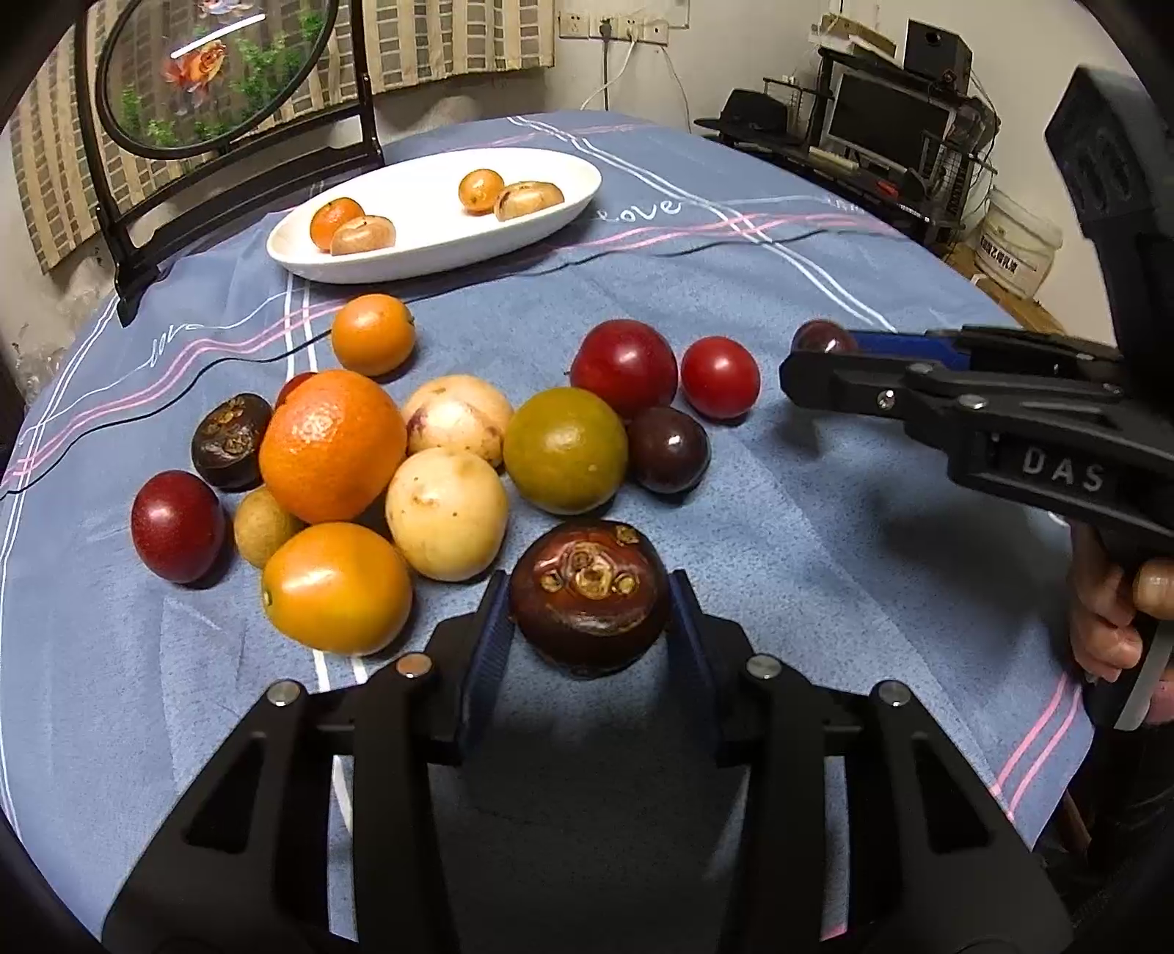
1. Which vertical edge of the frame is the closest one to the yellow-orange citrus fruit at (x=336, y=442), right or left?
left
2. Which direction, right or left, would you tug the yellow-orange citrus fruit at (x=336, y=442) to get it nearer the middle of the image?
right
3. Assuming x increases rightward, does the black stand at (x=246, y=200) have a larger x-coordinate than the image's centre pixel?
no
